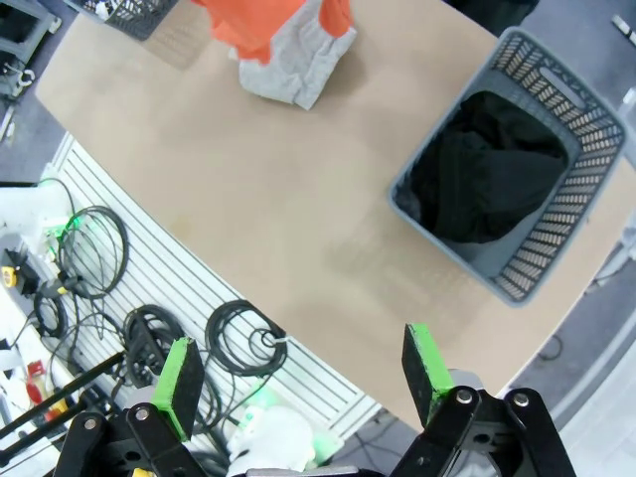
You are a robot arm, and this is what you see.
Input: Determine whether the black bottoms at pixel (488, 180) is positioned farther from the camera than the point at (93, 137).
Output: No.
Input: Compute the depth of the point at (147, 106) in camera coordinates.
Output: It's roughly 58.0cm from the lens.
Input: Guess how far the point at (12, 147) is from the lens.
Output: Approximately 172.1cm.
Input: which one closer to camera, the point at (372, 302) or the point at (583, 196)?
Output: The point at (583, 196) is the nearer one.
Input: I'd like to know the distance between the black bottoms at pixel (488, 180) and the point at (12, 147).
Output: Straight line: 268.4cm.
Input: What's the camera depth reading for the point at (26, 311)?
Output: About 84.9cm from the camera.
Input: Range to the point at (225, 245)?
Output: Roughly 57.8cm.
